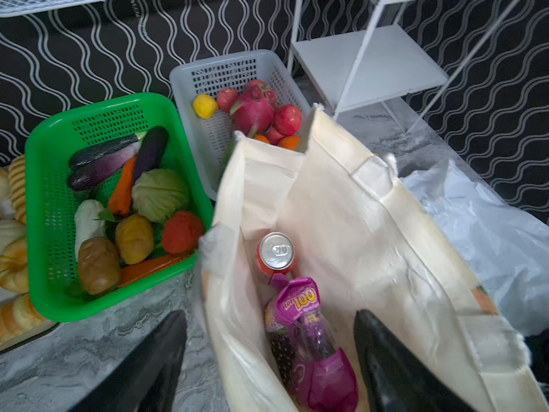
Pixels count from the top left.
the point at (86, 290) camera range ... 36.7cm
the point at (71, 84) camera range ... 43.6cm
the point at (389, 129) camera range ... 63.5cm
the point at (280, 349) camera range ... 36.1cm
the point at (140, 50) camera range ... 44.9cm
